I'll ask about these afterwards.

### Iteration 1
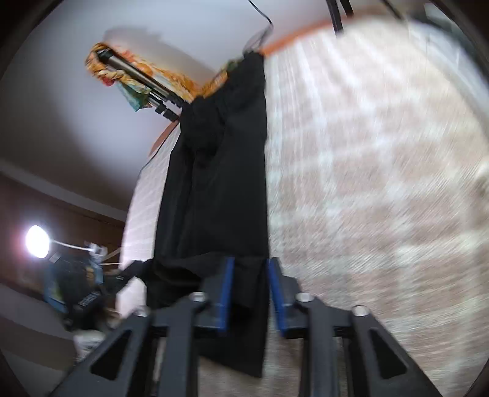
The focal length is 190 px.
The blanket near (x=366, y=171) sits ten centimetres from the camera.
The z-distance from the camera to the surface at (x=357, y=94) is twelve centimetres.

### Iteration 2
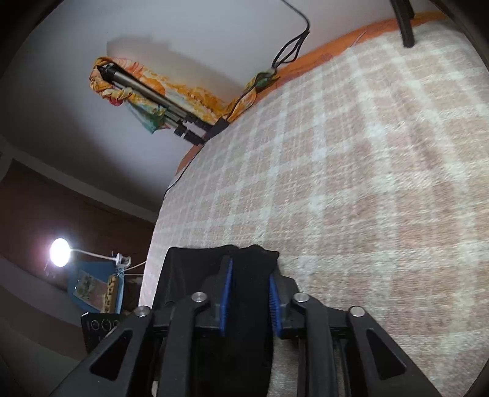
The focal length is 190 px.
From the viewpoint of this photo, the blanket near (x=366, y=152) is ten centimetres away.
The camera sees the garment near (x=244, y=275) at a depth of fourteen centimetres.
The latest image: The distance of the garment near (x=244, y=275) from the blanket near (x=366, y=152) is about thirteen centimetres.

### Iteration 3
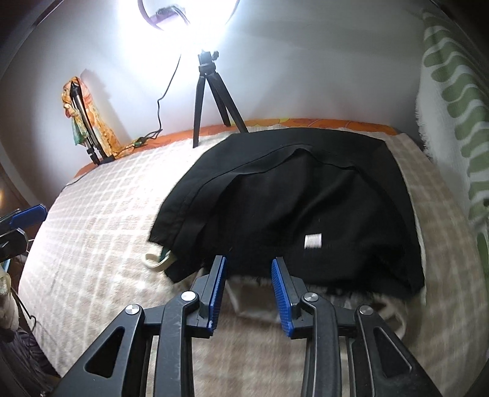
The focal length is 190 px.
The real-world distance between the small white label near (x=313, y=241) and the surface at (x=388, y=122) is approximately forty-nine centimetres.
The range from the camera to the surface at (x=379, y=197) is thirteen centimetres.
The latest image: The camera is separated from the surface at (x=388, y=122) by thirty-six centimetres.
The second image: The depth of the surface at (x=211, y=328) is six centimetres.
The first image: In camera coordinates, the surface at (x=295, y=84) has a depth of seventeen centimetres.
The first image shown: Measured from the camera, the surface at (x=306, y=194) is thirteen centimetres away.
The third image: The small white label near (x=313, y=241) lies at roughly thirteen centimetres from the camera.
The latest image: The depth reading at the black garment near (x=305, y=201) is fifteen centimetres.
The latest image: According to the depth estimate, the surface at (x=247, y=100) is forty centimetres from the camera.
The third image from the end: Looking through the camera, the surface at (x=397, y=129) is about nine centimetres away.
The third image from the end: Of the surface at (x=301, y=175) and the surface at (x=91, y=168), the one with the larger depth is the surface at (x=91, y=168).
